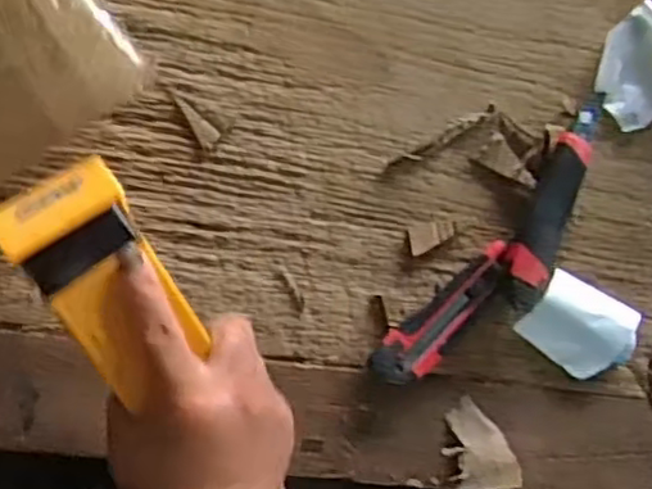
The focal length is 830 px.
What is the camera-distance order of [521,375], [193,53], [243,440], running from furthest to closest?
1. [521,375]
2. [193,53]
3. [243,440]

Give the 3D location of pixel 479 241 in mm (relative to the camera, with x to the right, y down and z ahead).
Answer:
(116, -2, 630)

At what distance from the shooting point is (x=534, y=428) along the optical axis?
65.9 cm

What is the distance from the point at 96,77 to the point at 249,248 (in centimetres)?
22.4

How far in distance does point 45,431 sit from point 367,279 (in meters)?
0.26

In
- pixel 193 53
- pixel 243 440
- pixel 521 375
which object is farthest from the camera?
pixel 521 375

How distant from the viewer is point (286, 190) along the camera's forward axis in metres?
0.61

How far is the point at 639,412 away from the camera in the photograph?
2.174ft

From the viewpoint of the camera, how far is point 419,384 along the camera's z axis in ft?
2.09

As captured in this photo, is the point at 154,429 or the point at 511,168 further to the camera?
the point at 511,168

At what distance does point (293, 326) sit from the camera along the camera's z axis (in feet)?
2.03

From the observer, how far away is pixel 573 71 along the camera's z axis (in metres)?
0.64

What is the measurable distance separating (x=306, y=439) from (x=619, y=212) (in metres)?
0.30

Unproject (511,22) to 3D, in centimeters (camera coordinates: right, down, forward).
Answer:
(14.1, -16.9, 62.8)

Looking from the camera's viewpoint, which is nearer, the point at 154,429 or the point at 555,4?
the point at 154,429

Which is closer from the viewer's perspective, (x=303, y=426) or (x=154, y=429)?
(x=154, y=429)

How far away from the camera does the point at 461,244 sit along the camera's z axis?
63.2 centimetres

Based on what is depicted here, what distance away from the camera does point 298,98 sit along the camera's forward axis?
1.989 ft

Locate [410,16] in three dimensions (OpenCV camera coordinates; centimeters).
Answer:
(6.2, -17.0, 61.5)

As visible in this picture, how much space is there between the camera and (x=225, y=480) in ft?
1.35

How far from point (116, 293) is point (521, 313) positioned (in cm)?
34.4

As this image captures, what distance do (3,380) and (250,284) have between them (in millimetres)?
187

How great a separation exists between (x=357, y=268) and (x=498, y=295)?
4.26 inches
